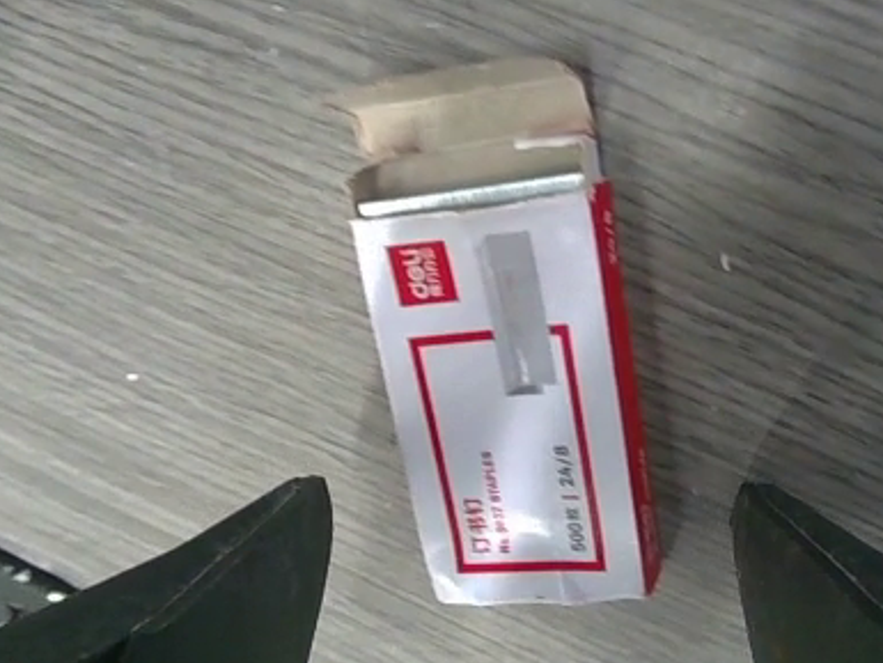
max dimension of the red-and-white box - 0.09 m
the red-and-white box - width - 0.04 m
